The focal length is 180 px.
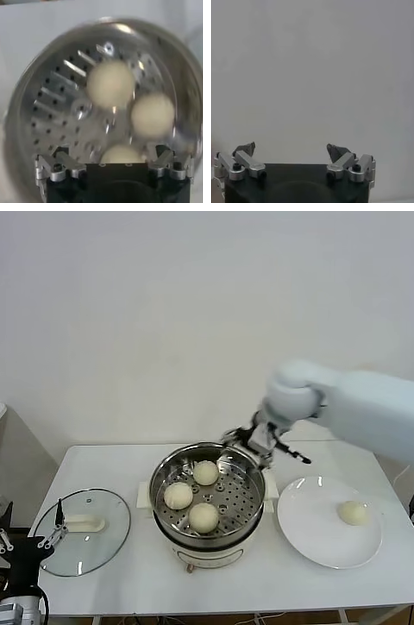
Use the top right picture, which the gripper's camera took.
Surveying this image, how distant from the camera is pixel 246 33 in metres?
0.716

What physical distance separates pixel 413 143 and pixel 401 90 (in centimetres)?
17.9

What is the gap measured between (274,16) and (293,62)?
0.207 metres

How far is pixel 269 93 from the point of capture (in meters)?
0.698

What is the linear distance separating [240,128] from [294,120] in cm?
22.2

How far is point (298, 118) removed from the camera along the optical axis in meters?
0.687

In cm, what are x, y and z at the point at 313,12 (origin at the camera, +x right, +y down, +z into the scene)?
(0.1, -33.9, 70.2)

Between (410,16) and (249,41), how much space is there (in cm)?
59.4

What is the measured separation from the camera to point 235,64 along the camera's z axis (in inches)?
28.08

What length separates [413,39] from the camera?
26.62 inches

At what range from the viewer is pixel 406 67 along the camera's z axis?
67.2 centimetres

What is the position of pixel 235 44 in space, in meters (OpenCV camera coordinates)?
(-0.324, -0.239, 0.718)

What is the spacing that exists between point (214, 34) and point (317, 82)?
0.488 metres

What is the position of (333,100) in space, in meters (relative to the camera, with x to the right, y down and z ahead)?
(0.072, -0.005, 0.682)

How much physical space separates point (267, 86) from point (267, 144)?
229mm

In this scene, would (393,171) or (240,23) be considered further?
(240,23)

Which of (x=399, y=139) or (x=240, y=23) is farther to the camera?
(x=240, y=23)

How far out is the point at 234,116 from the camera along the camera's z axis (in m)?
0.703

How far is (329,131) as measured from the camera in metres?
0.678

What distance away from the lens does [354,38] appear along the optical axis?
2.257 feet
